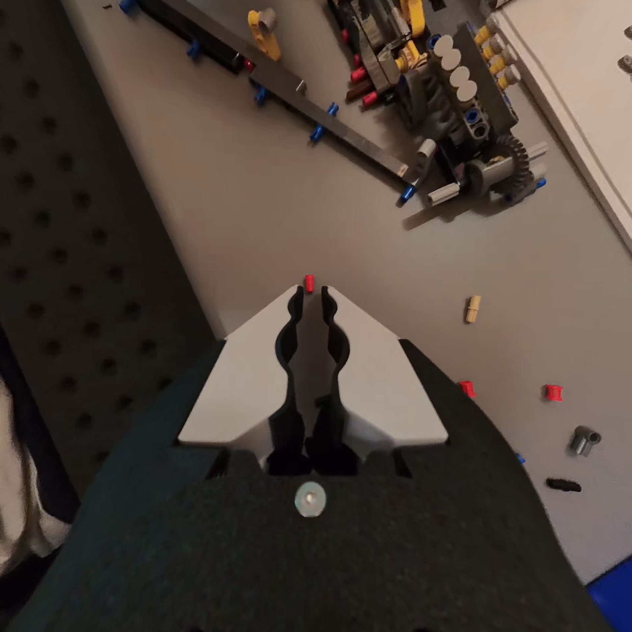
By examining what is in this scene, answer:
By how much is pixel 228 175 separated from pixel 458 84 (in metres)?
0.127

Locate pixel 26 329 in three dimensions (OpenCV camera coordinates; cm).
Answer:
(-15.3, 0.7, 14.0)

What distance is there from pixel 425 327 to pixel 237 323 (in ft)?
0.372

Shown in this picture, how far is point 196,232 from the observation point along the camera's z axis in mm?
161

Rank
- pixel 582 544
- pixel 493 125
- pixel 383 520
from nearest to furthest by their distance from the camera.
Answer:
pixel 383 520 → pixel 493 125 → pixel 582 544

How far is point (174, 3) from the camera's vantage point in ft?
0.507

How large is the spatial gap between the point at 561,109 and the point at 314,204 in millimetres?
153

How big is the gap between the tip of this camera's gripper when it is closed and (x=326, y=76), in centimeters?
13.1

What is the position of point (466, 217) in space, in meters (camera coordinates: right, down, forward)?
(0.091, -0.059, 0.159)

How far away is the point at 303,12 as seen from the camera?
6.34 inches

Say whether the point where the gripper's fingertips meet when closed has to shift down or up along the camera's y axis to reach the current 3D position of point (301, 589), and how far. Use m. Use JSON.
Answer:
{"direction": "down", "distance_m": 0.056}

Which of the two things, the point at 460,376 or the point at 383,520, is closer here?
the point at 383,520

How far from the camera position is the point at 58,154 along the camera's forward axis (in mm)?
142

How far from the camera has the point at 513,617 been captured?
0.037 meters

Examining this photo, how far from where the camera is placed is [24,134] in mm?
141

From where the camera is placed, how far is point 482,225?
0.522 feet

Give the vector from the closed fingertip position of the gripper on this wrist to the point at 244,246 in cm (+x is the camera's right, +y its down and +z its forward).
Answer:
(-4.2, -2.7, 0.9)

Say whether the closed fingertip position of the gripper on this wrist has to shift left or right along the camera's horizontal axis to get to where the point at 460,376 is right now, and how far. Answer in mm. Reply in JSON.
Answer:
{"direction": "right", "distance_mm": 88}

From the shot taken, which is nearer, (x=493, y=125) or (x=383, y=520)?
(x=383, y=520)

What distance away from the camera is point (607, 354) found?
157 mm

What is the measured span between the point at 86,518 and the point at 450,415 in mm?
82

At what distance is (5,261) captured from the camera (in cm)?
14.1

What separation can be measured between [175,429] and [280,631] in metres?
0.045

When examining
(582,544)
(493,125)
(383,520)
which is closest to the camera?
(383,520)

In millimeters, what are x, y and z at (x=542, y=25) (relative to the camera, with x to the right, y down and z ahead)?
(132, -170, 155)
